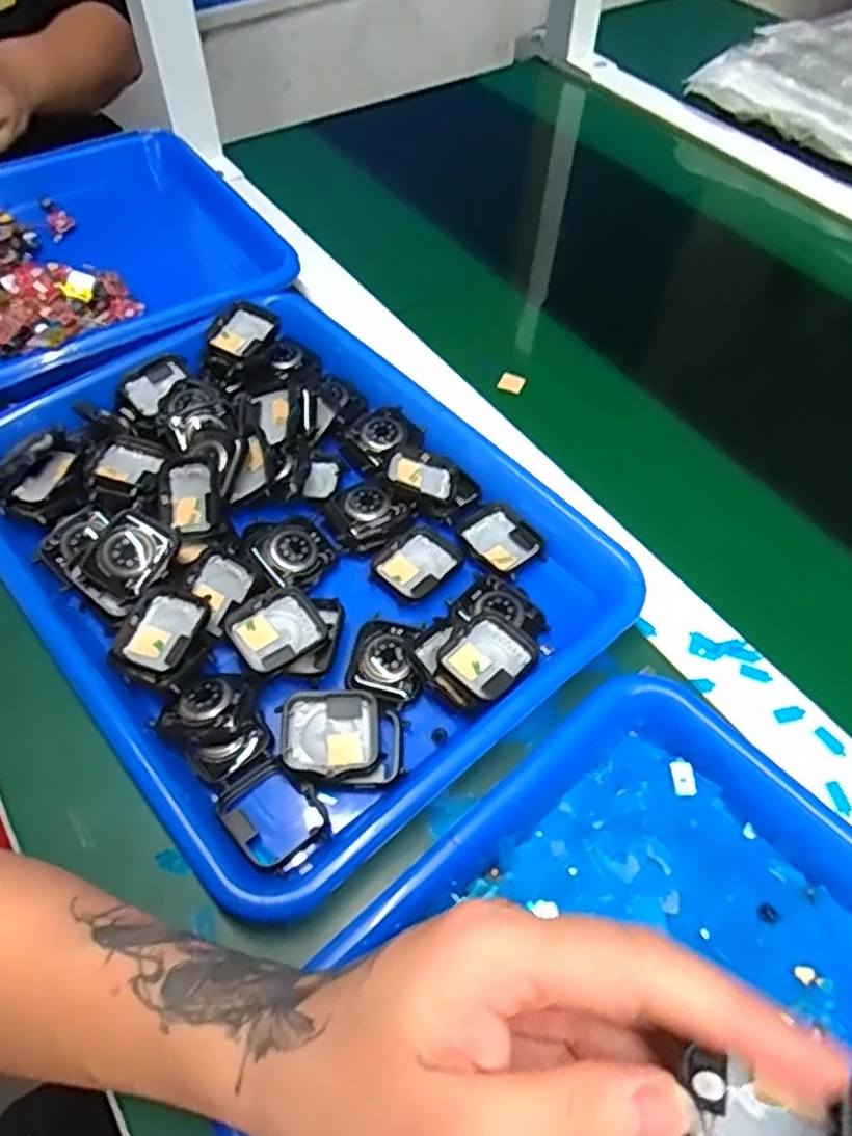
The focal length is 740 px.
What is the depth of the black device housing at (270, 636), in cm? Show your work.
Edges: (237, 651), (314, 607)
Real span ≈ 4.4 cm
Span in the image = sqrt((314 - 237)^2 + (651 - 607)^2) = 89 px
Depth = focal length * real span / span in the image = 740 * 4.4 / 89 = 36.6 cm
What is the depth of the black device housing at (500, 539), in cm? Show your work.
Edges: (464, 516), (522, 566)
Real span ≈ 4.3 cm
Span in the image = sqrt((522 - 464)^2 + (566 - 516)^2) = 77 px
Depth = focal length * real span / span in the image = 740 * 4.3 / 77 = 41.3 cm
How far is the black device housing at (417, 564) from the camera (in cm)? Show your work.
Edges: (392, 591), (445, 538)
Real span ≈ 4.1 cm
Span in the image = sqrt((445 - 392)^2 + (591 - 538)^2) = 75 px
Depth = focal length * real span / span in the image = 740 * 4.1 / 75 = 40.5 cm
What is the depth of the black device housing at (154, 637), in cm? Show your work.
Edges: (113, 642), (209, 641)
Real span ≈ 4.7 cm
Span in the image = sqrt((209 - 113)^2 + (642 - 641)^2) = 96 px
Depth = focal length * real span / span in the image = 740 * 4.7 / 96 = 36.2 cm
